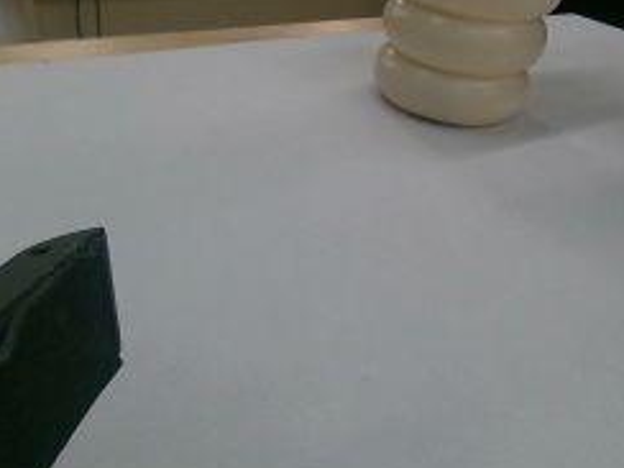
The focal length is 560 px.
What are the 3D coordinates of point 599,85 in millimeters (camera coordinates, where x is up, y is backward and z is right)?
(122, -447, 236)

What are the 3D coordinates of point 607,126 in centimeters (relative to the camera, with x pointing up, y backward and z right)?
(7.5, -37.9, 20.6)

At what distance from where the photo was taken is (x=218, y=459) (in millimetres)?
154

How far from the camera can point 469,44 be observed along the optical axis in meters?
0.32

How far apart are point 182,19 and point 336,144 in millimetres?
1405

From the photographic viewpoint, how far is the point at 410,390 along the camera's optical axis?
179mm

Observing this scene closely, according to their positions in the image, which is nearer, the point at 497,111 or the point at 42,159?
the point at 42,159

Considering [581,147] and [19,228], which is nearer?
[19,228]

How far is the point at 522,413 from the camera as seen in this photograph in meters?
0.17

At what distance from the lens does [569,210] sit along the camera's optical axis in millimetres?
281

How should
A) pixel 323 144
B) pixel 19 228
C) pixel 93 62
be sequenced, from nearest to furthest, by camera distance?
1. pixel 19 228
2. pixel 323 144
3. pixel 93 62

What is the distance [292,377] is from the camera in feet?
0.59

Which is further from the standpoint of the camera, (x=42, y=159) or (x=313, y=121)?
(x=313, y=121)

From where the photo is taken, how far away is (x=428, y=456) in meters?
0.16

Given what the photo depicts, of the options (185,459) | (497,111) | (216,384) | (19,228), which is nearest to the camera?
(185,459)

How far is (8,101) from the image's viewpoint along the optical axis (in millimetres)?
320

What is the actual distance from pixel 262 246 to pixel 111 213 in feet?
0.22

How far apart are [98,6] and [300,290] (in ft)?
4.91

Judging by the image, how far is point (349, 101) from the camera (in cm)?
36.9

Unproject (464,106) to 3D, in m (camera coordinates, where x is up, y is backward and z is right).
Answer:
(0.078, -0.336, 0.093)

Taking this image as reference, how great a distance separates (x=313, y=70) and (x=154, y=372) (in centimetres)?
29.0

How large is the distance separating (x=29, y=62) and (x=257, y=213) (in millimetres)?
220

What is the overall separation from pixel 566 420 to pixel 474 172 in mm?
161
